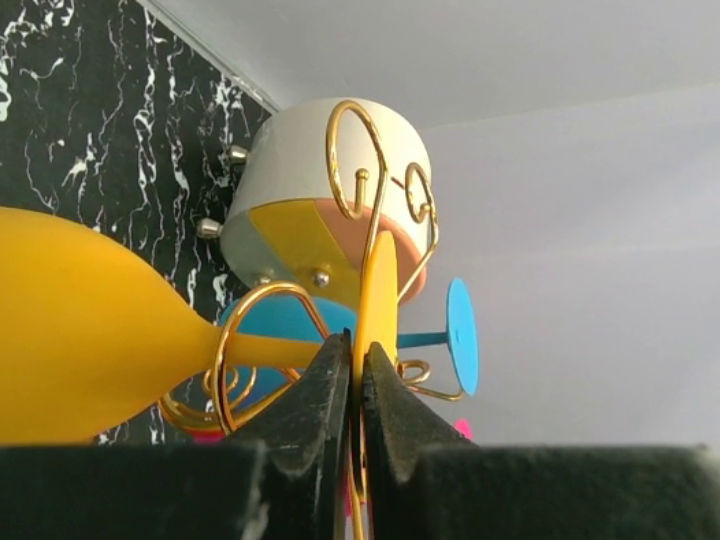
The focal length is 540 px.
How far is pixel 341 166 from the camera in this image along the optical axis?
0.57 m

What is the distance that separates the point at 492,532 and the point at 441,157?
0.91 m

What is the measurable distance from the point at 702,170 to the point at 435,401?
50.2cm

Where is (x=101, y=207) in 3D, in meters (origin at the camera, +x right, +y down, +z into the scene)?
(-0.246, -0.060, 0.512)

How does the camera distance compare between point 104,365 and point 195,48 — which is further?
point 195,48

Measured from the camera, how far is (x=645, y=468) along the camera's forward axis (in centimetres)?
3.2

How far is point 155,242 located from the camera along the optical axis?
1.878 feet

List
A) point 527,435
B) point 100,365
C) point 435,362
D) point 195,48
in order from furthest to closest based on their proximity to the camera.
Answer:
point 435,362 → point 527,435 → point 195,48 → point 100,365

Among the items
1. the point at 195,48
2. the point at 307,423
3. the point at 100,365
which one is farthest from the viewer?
the point at 195,48

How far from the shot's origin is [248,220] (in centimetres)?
57.8

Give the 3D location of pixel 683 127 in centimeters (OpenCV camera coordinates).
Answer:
(46.4, -20.4, 76.0)

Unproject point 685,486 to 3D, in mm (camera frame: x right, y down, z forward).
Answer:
(19, 13, 32)

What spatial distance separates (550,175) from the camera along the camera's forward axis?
82.4 cm

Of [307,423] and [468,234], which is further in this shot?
[468,234]

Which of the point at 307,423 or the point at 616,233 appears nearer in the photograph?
the point at 307,423

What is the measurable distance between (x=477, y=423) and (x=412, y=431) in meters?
0.75

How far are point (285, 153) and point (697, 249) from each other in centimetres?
55.9

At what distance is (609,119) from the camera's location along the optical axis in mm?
805

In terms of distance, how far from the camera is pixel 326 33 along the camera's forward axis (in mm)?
703

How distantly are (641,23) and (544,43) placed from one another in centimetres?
11.6

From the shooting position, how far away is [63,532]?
0.03 metres

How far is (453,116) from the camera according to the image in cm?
89.0

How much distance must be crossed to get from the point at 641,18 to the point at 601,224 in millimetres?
273
